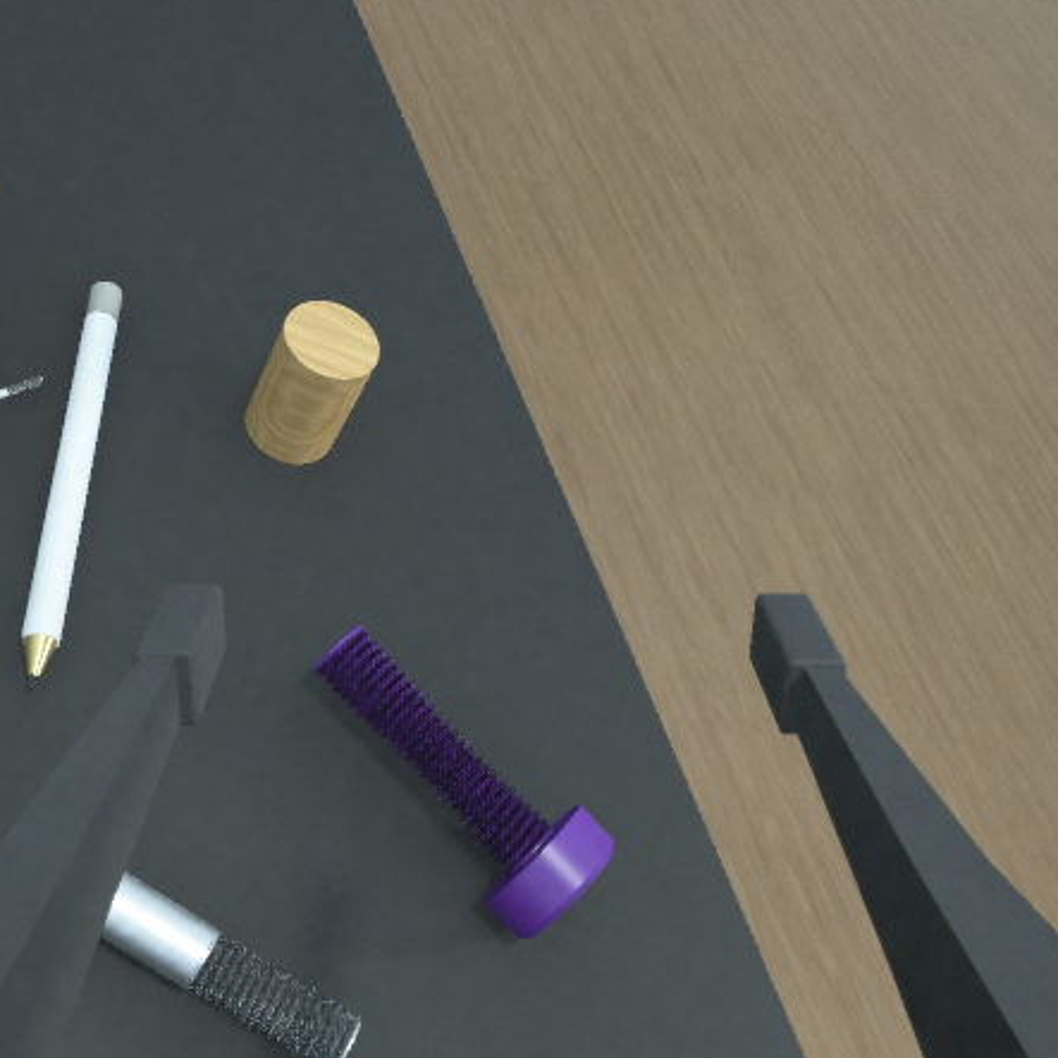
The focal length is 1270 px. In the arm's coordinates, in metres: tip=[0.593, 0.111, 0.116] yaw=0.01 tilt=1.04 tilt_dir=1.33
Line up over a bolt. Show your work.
Bolt: pixel (228, 975)
Spot straight below the gripper: (150, 1013)
Error right in the picture ≈ 0.014 m
Error up in the picture ≈ 0.006 m
Picture right, in the arm's axes = (cos(yaw), sin(yaw)) = (cos(0.01), sin(0.01)) = (1.000, 0.010)
Picture up, in the arm's axes = (-sin(yaw), cos(yaw)) = (-0.010, 1.000)
Move = error right · picture right + error up · picture up = 0.014 · (1.000, 0.010) + 0.006 · (-0.010, 1.000) = (0.014, 0.006) m
Goal = tip + move = (0.593, 0.111) + (0.014, 0.006) = (0.607, 0.117) m
Length of the move = √(0.014² + 0.006²) = 0.015 m
Lined up before moving (within 0.02 m)? 0.015 < 0.02, so yes
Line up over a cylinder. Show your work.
Cylinder: pixel (311, 380)
Spot straight below the gripper: (150, 1013)
Error right in the picture ≈ 0.014 m
Error up in the picture ≈ 0.177 m
Picture right, in the arm's axes = (cos(yaw), sin(yaw)) = (cos(0.01), sin(0.01)) = (1.000, 0.010)
Picture up, in the arm's axes = (-sin(yaw), cos(yaw)) = (-0.010, 1.000)
Move = error right · picture right + error up · picture up = 0.014 · (1.000, 0.010) + 0.177 · (-0.010, 1.000) = (0.012, 0.177) m
Goal = tip + move = (0.593, 0.111) + (0.012, 0.177) = (0.605, 0.288) m
Length of the move = √(0.012² + 0.177²) = 0.177 m
Lined up before moving (within 0.02 m)? 0.177 ≥ 0.02, so no
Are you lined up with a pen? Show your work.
Pen: pixel (70, 481)
Spot straight below the gripper: (150, 1013)
Error right in the picture ≈ -0.048 m
Error up in the picture ≈ 0.142 m
Picture right, in the arm's axes = (cos(yaw), sin(yaw)) = (cos(0.01), sin(0.01)) = (1.000, 0.010)
Picture up, in the arm's axes = (-sin(yaw), cos(yaw)) = (-0.010, 1.000)
Move = error right · picture right + error up · picture up = -0.048 · (1.000, 0.010) + 0.142 · (-0.010, 1.000) = (-0.049, 0.142) m
Goal = tip + move = (0.593, 0.111) + (-0.049, 0.142) = (0.544, 0.253) m
Length of the move = √((-0.049)² + 0.142²) = 0.150 m
Lined up (within 0.02 m)? 0.150 ≥ 0.02, so no
